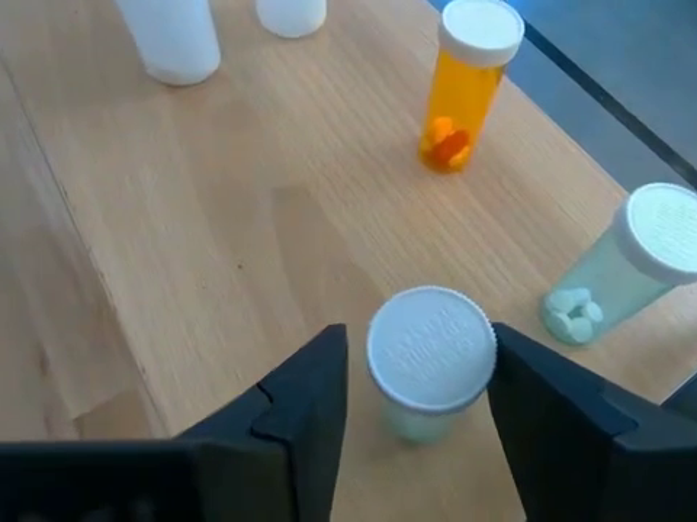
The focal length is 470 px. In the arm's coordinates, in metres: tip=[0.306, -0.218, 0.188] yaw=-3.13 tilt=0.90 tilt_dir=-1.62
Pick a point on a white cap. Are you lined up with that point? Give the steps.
White cap: at (431, 342)
Going straight down, the gripper lands at: (423, 341)
Offset right in the picture ≈ -0.001 m
Offset up in the picture ≈ -0.005 m
Picture right, in the arm's axes = (cos(yaw), sin(yaw)) = (cos(-3.13), sin(-3.13)) = (-1.000, -0.012)
Picture up, in the arm's axes = (-sin(yaw), cos(yaw)) = (0.012, -1.000)
Move = offset right × picture right + offset up × picture up = -0.001 × (-1.000, -0.012) + (-0.005) × (0.012, -1.000) = (0.001, 0.005) m
Goal = tip + move = (0.306, -0.218) + (0.001, 0.005) = (0.307, -0.213) m
Distance to move = √(0.001² + 0.005²) = 0.005 m
Lined up (within 0.02 m)? 0.005 < 0.02, so yes
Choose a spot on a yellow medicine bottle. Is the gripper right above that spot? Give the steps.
Yellow medicine bottle: at (479, 22)
Going straight down, the gripper lands at: (423, 341)
Offset right in the picture ≈ 0.019 m
Offset up in the picture ≈ 0.099 m
Picture right, in the arm's axes = (cos(yaw), sin(yaw)) = (cos(-3.13), sin(-3.13)) = (-1.000, -0.012)
Picture up, in the arm's axes = (-sin(yaw), cos(yaw)) = (0.012, -1.000)
Move = offset right × picture right + offset up × picture up = 0.019 × (-1.000, -0.012) + 0.099 × (0.012, -1.000) = (-0.018, -0.099) m
Goal = tip + move = (0.306, -0.218) + (-0.018, -0.099) = (0.288, -0.317) m
Distance to move = √((-0.018)² + (-0.099)²) = 0.101 m
Lined up (within 0.02 m)? 0.101 ≥ 0.02, so no
